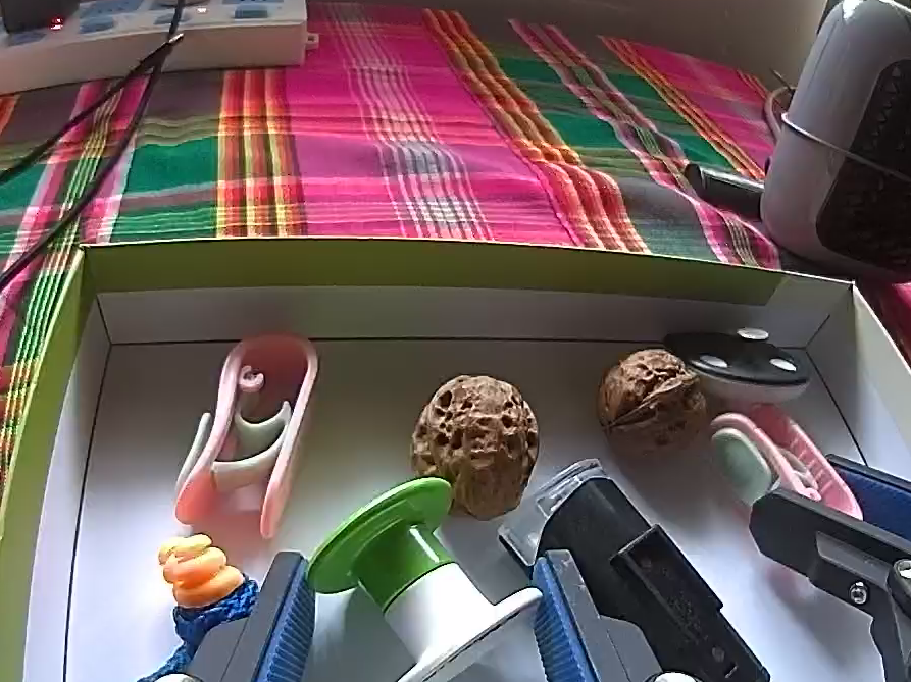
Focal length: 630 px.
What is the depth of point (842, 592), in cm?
11.2
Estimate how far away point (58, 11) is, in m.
0.248
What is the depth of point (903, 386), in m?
0.162
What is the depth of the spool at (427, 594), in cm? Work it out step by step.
True size ≈ 3.3 cm
Edge pixels: (365, 506), (474, 661)
Size in the image = √((474 − 365)² + (661 − 506)²) = 189 px
Distance from the camera = focal length × true size ÷ size in the image = 630 × 3.3 ÷ 189 = 11.0 cm
